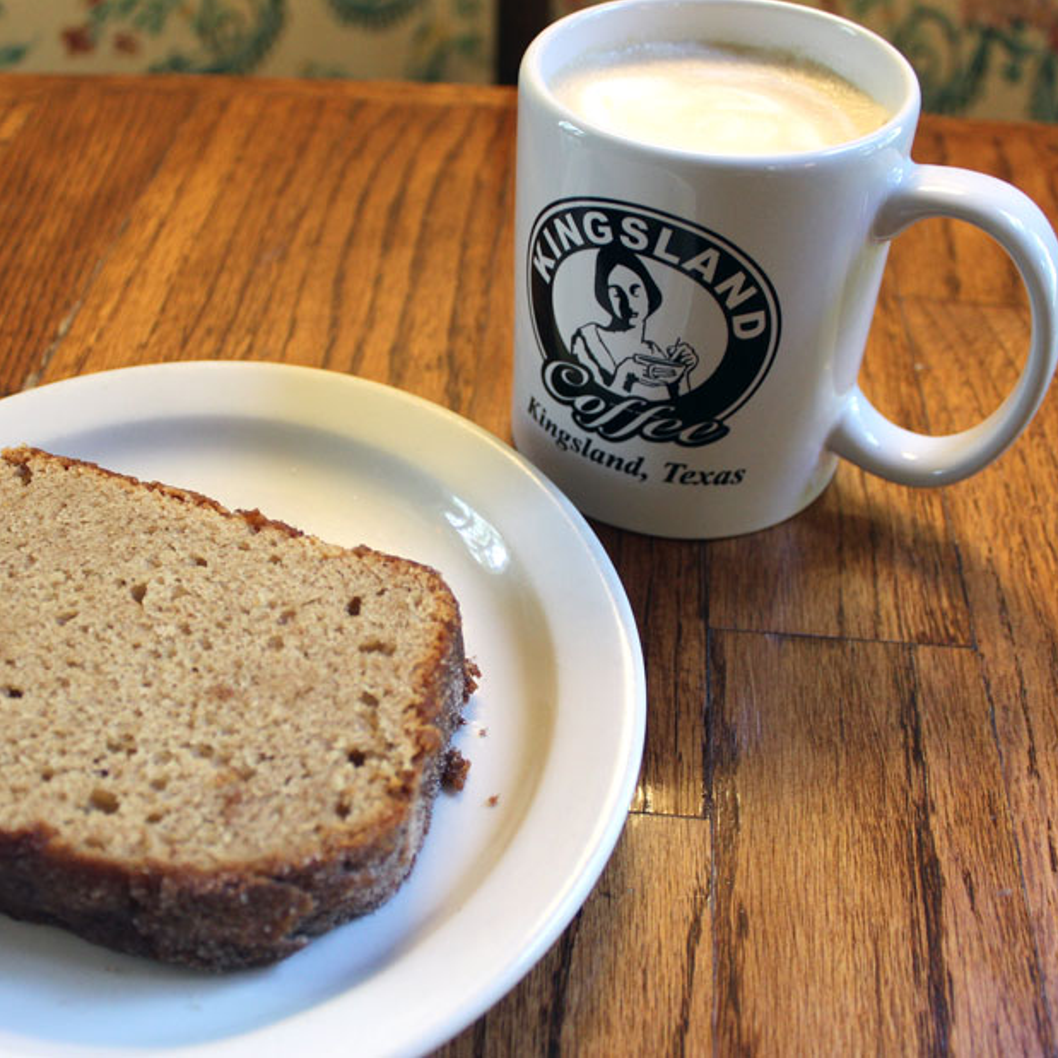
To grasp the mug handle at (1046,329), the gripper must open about 4 cm.
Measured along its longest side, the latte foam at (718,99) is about 7 cm.
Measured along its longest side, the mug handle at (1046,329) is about 6 cm.
